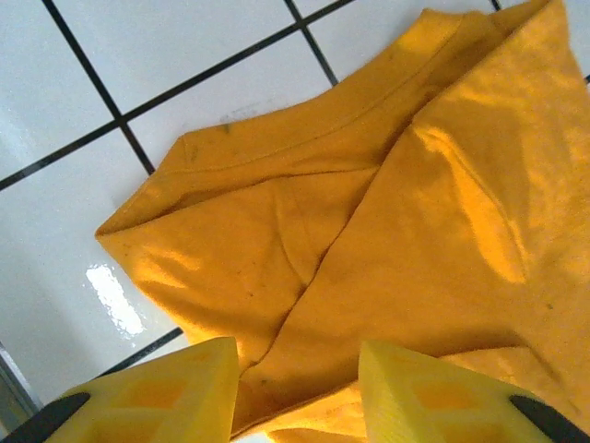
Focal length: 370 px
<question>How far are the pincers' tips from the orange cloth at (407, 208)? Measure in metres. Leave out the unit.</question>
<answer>0.120</answer>
